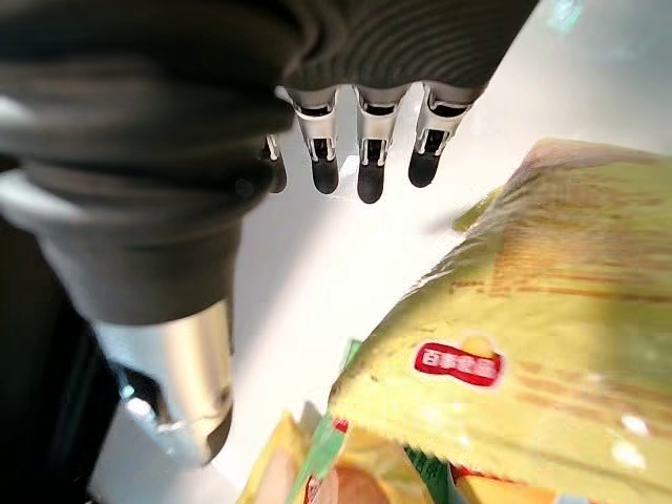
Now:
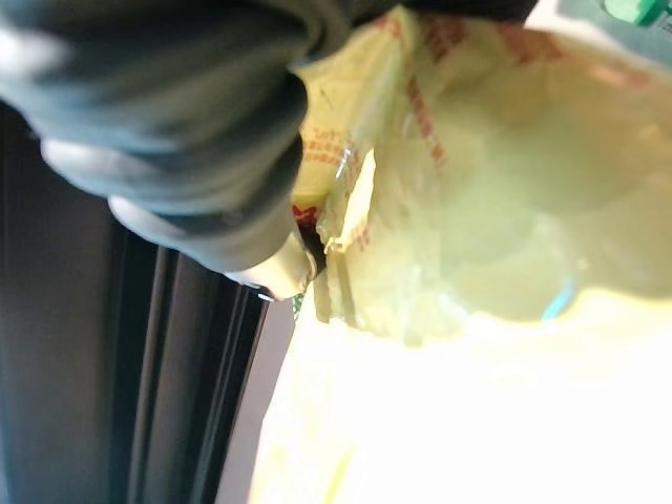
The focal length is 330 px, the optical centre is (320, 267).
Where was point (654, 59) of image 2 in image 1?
out of view
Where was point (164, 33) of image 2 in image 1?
on the gripper
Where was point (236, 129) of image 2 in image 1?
on the gripper
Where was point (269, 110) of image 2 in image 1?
on the gripper
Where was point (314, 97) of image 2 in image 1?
out of view
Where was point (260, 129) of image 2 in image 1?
on the gripper
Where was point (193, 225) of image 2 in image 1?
on the gripper
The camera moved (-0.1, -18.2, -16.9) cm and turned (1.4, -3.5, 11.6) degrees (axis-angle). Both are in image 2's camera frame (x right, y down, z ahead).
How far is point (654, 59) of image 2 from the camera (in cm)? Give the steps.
Match in image 1: out of view, so can't triangulate
Depth by eye ≈ 12.6 cm
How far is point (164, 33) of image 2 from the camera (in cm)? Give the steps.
Match in image 1: it moves with the camera, so can't triangulate
Depth by eye ≈ 4.5 cm
